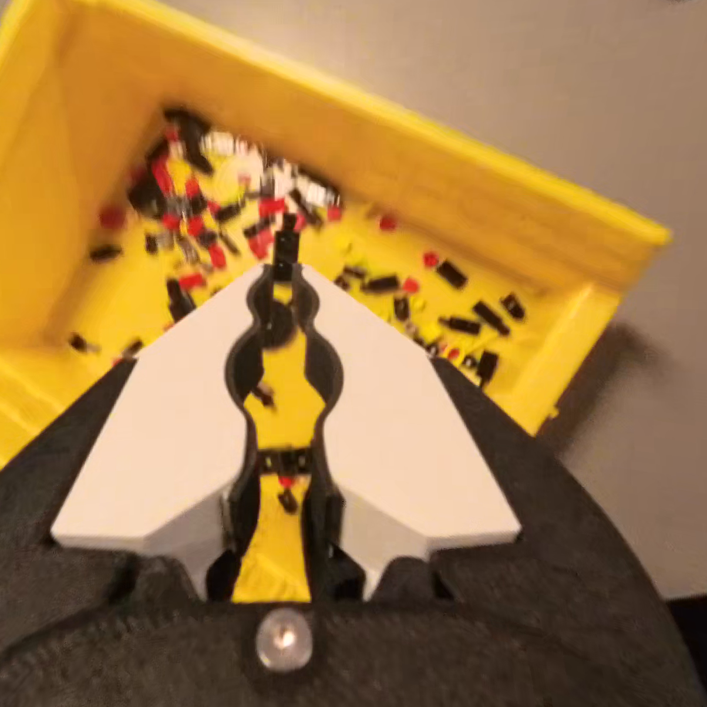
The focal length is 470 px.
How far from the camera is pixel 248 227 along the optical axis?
10.81 inches

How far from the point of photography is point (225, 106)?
23.6 centimetres

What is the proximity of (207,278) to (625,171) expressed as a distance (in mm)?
234

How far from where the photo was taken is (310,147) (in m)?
0.231

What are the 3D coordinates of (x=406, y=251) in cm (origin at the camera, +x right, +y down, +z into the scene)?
(2.7, -5.9, 26.8)

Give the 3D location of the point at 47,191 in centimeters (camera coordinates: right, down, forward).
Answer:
(-17.9, -9.5, 24.6)

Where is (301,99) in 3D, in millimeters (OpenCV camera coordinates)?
(-22, -104, 183)

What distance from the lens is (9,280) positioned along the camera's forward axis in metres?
0.254

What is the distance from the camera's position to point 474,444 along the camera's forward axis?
0.272 ft

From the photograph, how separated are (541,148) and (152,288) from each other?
9.44 inches

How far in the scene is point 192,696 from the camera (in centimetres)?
4.7

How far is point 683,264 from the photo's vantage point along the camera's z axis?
0.255 metres

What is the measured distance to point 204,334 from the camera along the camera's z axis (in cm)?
9.8

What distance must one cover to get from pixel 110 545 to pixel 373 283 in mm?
220

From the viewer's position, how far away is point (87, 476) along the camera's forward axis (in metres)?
0.068

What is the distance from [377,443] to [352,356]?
2.3cm
